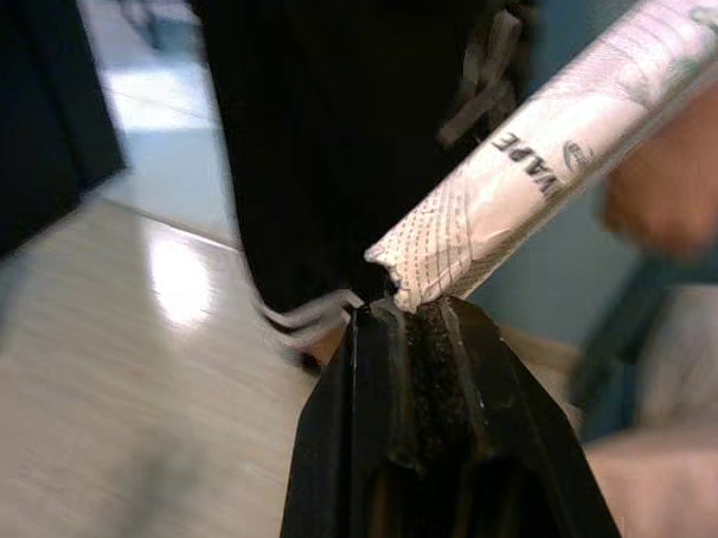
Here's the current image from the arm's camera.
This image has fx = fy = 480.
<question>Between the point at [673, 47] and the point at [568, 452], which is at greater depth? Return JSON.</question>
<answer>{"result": "point at [673, 47]"}</answer>
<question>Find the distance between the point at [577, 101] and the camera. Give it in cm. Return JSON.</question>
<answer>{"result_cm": 9.5}</answer>
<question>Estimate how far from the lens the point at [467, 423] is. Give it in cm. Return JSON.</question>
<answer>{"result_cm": 6.3}</answer>
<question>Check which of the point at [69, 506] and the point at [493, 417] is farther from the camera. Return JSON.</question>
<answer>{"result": "point at [69, 506]"}</answer>
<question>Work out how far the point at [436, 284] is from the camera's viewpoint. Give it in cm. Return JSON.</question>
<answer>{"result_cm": 9.3}</answer>
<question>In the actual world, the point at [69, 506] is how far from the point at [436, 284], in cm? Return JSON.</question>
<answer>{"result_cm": 92.9}</answer>
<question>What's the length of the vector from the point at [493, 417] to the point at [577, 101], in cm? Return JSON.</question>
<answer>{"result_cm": 6.7}</answer>
